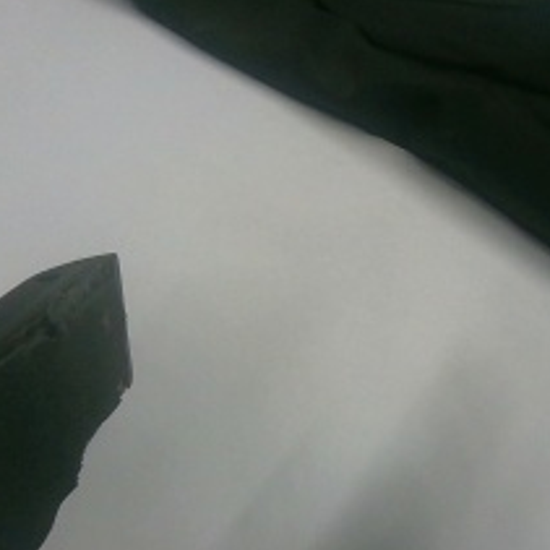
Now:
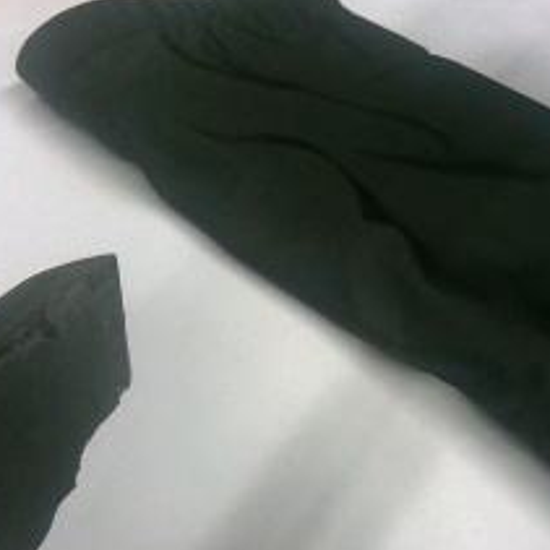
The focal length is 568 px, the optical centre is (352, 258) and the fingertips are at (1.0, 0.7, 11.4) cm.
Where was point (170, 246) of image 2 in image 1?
[155, 51]
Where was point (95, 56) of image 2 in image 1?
out of view
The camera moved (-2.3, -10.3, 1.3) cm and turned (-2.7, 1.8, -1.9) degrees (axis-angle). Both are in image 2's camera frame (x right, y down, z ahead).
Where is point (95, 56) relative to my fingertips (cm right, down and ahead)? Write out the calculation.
In image 1: out of view, so can't triangulate
Depth ~ 24.7 cm
Right of the camera ~ -11.3 cm
Down from the camera ~ -8.9 cm
From the fingertips = (right, down, depth) - fingertips = (-11.3, -8.9, 24.7) - (1.0, 0.7, 11.4) = (-12.3, -9.6, 13.3) cm
If I closed now, would that point be between the fingertips? no
